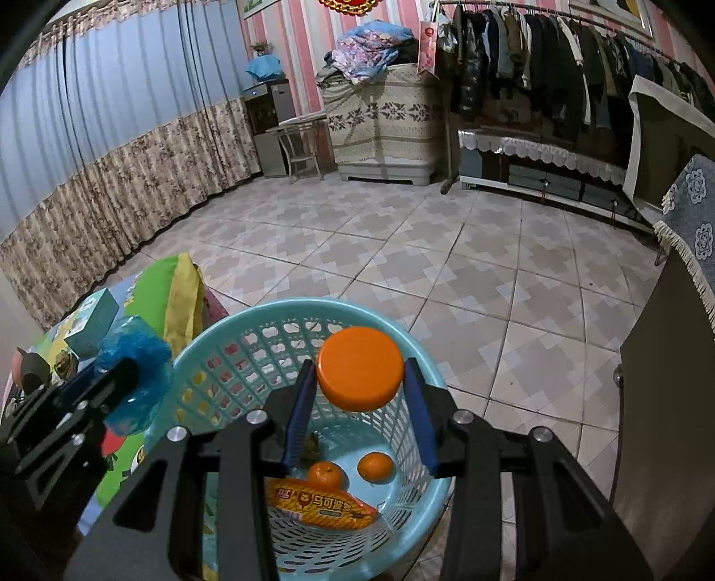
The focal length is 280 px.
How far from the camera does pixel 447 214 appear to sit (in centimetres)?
143.5

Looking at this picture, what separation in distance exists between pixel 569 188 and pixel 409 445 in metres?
1.83

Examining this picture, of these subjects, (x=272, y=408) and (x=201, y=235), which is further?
(x=201, y=235)

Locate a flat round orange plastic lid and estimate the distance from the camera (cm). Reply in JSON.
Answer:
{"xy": [361, 374], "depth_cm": 11.5}

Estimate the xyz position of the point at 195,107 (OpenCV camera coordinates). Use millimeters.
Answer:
(-1585, -1806, 1858)

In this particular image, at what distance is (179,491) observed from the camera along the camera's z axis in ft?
0.14

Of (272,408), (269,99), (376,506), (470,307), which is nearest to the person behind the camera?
(272,408)

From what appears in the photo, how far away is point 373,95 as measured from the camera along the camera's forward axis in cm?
148.1

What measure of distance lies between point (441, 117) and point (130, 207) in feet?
8.72

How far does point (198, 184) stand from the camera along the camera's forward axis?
88.95 inches

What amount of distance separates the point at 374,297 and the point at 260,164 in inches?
96.04

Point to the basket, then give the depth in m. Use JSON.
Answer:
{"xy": [250, 326], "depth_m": 0.263}

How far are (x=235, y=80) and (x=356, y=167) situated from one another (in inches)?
72.26

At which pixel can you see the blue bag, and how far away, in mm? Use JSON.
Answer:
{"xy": [154, 361], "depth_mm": 124}

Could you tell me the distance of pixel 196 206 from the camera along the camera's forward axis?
2476 mm

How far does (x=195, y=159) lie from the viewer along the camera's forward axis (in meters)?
2.12

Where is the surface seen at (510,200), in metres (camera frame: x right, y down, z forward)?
(0.972, -0.594, 1.502)

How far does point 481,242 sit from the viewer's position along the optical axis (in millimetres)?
1193

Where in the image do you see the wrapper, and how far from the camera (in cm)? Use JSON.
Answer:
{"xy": [319, 503], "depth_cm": 28.1}

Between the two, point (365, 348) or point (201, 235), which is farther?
point (201, 235)

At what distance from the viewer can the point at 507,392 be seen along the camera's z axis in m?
0.64
